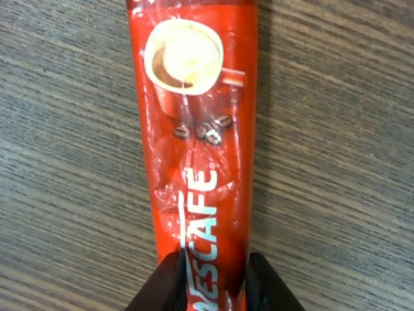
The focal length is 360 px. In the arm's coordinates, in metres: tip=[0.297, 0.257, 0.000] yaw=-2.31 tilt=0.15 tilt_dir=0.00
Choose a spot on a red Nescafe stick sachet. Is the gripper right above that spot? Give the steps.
Red Nescafe stick sachet: pixel (195, 106)
Spot straight below the gripper: (215, 269)
Offset right in the image ≈ -0.004 m
Offset up in the image ≈ 0.045 m
Image right, in the arm's axes = (cos(yaw), sin(yaw)) = (cos(-2.31), sin(-2.31)) = (-0.674, -0.739)
Image up, in the arm's axes = (-sin(yaw), cos(yaw)) = (0.739, -0.674)
Move = offset right · image right + offset up · image up = -0.004 · (-0.674, -0.739) + 0.045 · (0.739, -0.674) = (0.036, -0.027) m
New position = tip + move = (0.297, 0.257) + (0.036, -0.027) = (0.333, 0.230) m
Length of the move = √(0.036² + (-0.027)²) = 0.045 m
Lined up (within 0.02 m)? 0.045 ≥ 0.02, so no
